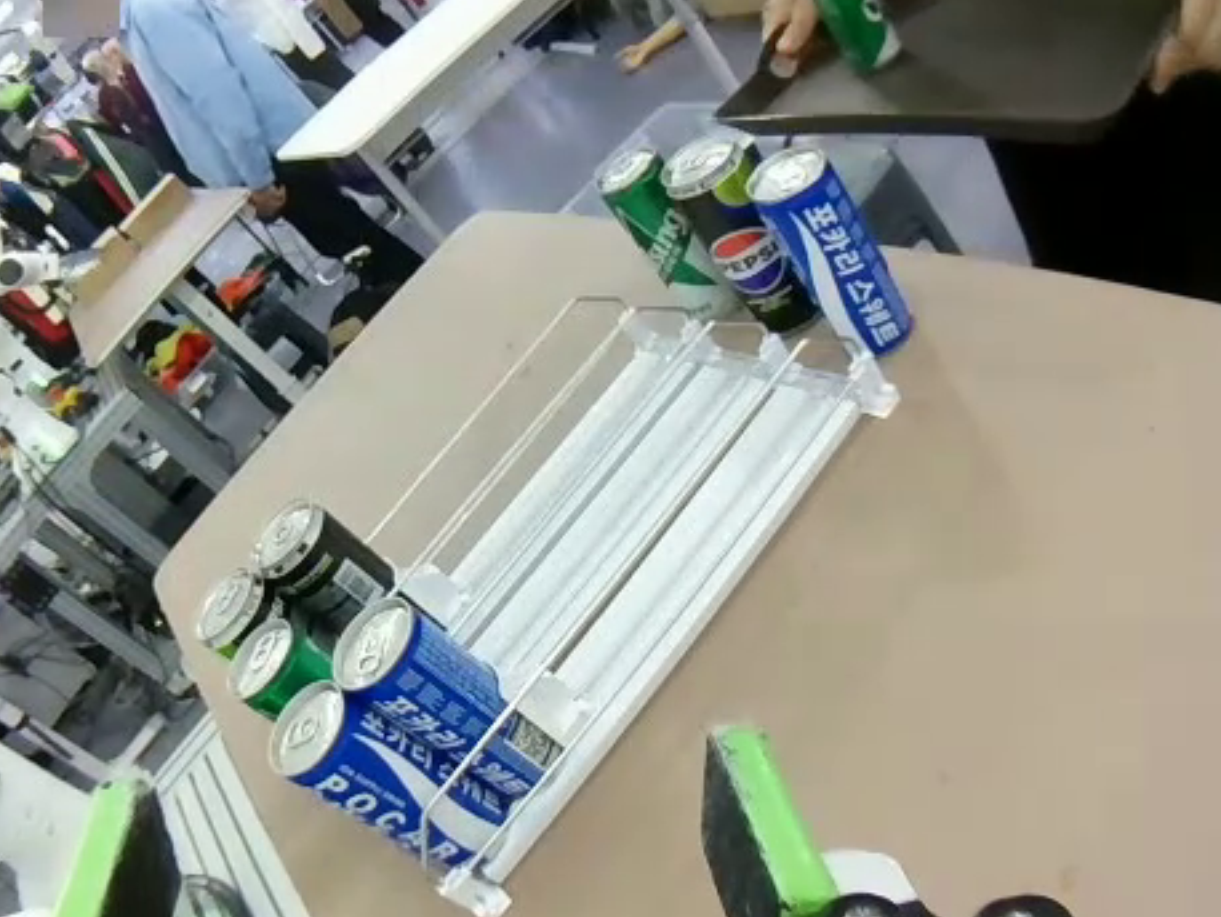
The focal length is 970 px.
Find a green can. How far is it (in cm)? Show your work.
Position in the image: (275, 662)
Edge pixels: (243, 702), (308, 638)
Size in the image = √((308 − 243)² + (702 − 638)²) = 91 px
True size ≈ 5.0 cm
Distance = focal length × true size / size in the image = 970 × 5.0 / 91 = 53.3 cm
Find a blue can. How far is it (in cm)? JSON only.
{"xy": [803, 198], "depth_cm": 50.0}
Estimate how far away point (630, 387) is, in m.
0.70
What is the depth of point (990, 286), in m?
0.54
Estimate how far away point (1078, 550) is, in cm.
40.4
